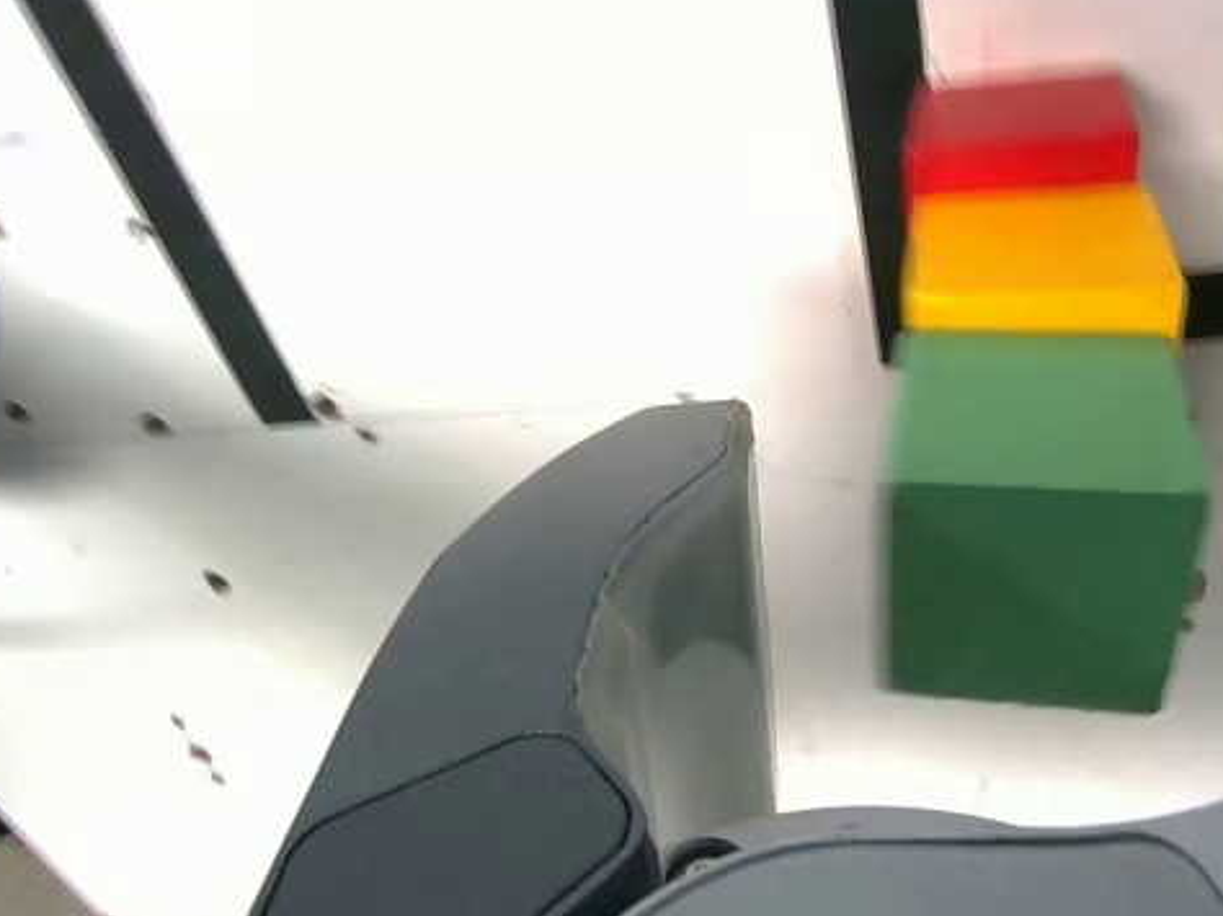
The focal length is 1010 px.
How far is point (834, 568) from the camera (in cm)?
29.6
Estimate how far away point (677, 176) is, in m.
0.233
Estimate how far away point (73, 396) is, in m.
0.314
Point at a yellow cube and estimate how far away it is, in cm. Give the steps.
Location: (1043, 259)
Edges: (910, 254), (1176, 262)
Apparent size = √((1176 − 910)² + (262 − 254)²) = 266 px
True size ≈ 4.1 cm
Distance from the camera = focal length × true size / apparent size = 1010 × 4.1 / 266 = 15.6 cm
